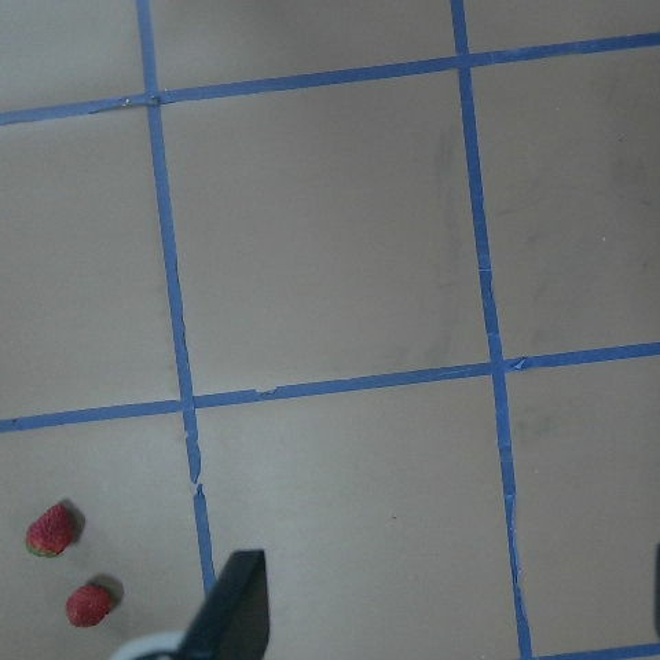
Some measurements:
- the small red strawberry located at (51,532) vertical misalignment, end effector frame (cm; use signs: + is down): 13
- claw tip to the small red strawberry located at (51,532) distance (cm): 43
